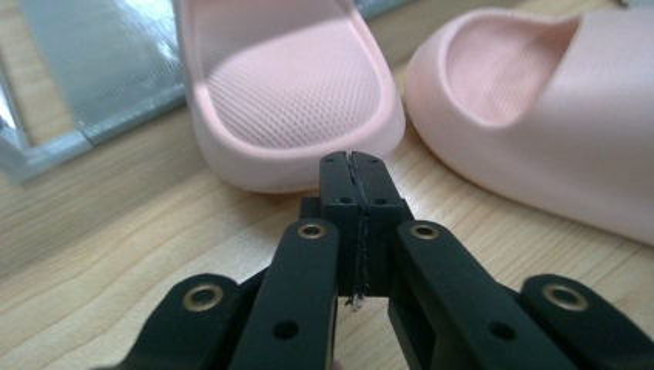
* **3D dist point [562, 119] to point [199, 256]:** 15.2 centimeters
* **farther of point [482, 216] and point [266, 167]:** point [482, 216]
* **dist point [262, 242] to point [588, 25]:** 16.3 centimeters
